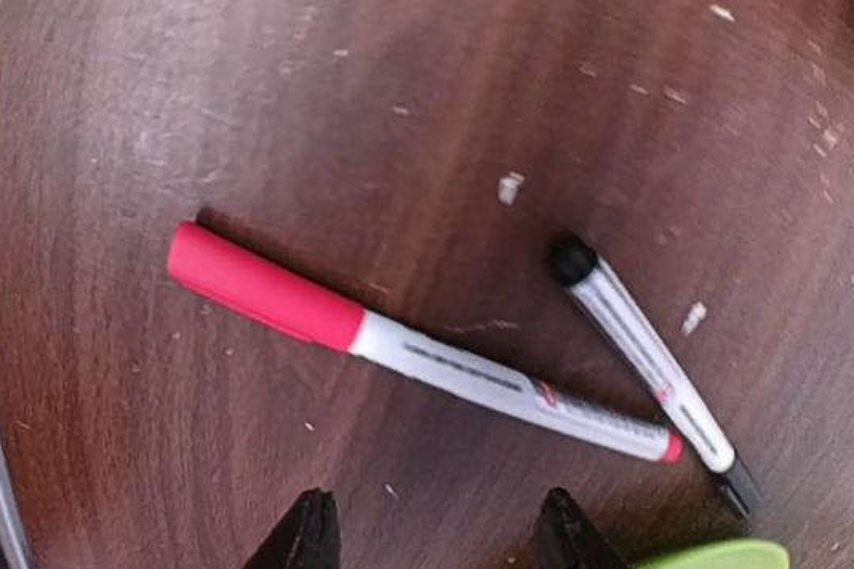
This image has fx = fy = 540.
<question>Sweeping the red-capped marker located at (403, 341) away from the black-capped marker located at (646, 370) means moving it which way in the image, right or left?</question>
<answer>left</answer>
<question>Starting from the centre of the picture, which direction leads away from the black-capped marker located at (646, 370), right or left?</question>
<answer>left</answer>
